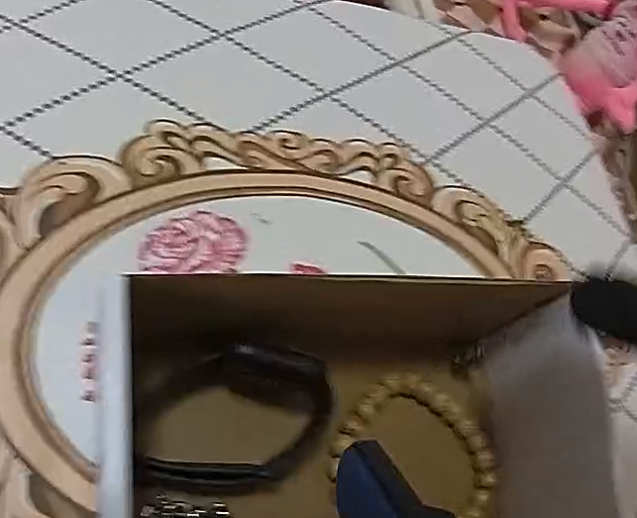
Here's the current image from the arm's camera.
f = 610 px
The pink plush toy at 616,36 to the spot at pixel 464,262, how far? (in cm)
Answer:
61.3
The spot at pixel 311,439 to the spot at pixel 512,405, how far? (in cm)
Answer:
9.8
The spot at pixel 38,487 to the spot at pixel 110,458, how far? (in cm)
Answer:
7.4
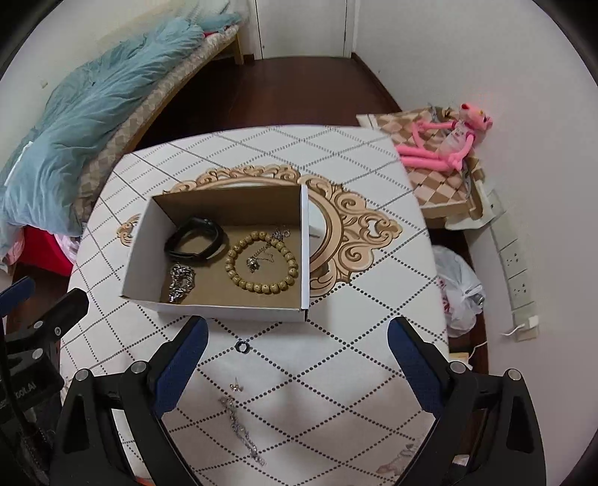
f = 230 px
The spot at pixel 184,104 to the box at 232,308, how far? (in cm)
Answer:
176.0
The spot at pixel 287,196 to the spot at pixel 392,169, how far? (in cm)
Answer:
19.4
The spot at pixel 140,118 to the spot at pixel 300,95, how far? (in cm)
Answer:
106.3
